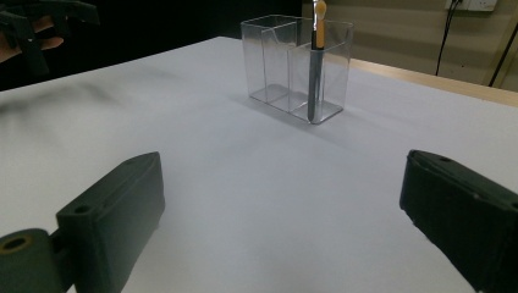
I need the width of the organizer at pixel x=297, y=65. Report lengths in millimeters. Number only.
133

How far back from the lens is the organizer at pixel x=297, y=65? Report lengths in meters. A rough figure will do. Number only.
0.28

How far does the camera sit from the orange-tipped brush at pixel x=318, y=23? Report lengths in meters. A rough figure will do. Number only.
0.23

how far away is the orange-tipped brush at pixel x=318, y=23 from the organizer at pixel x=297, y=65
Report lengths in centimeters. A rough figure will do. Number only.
6

